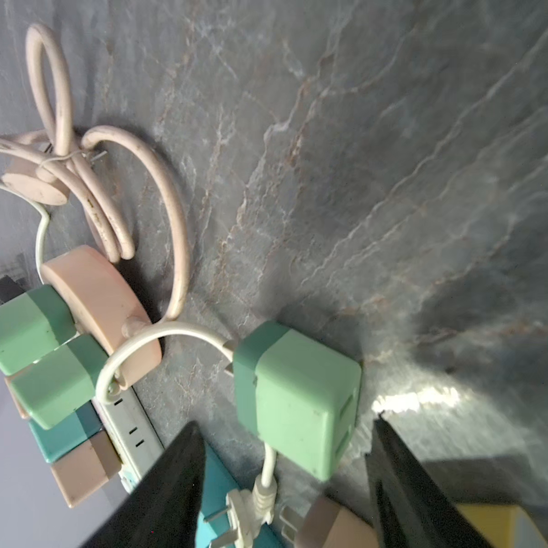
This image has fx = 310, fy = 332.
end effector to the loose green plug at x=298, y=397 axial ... 0.013 m.
